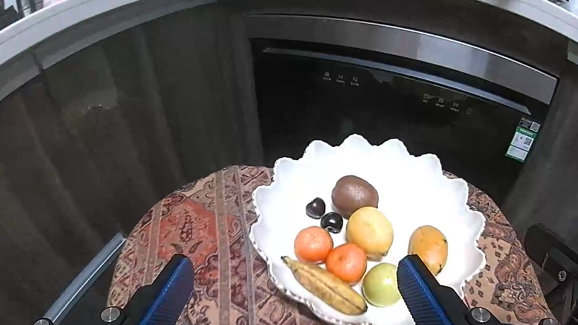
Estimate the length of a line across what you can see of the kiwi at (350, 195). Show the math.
True size ≈ 5.9 cm
Edge pixels: (332, 203), (373, 186)
Apparent size = √((373 - 332)² + (203 - 186)²) = 44 px
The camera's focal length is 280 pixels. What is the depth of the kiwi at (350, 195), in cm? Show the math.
Distance from the camera = focal length × true size / apparent size = 280 × 5.9 / 44 = 37.5 cm
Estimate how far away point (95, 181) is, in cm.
36.5
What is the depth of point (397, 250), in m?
0.337
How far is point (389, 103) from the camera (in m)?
0.485
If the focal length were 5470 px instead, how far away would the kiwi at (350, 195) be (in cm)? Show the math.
Distance from the camera = focal length × true size / apparent size = 5470 × 5.9 / 44 = 733.5 cm
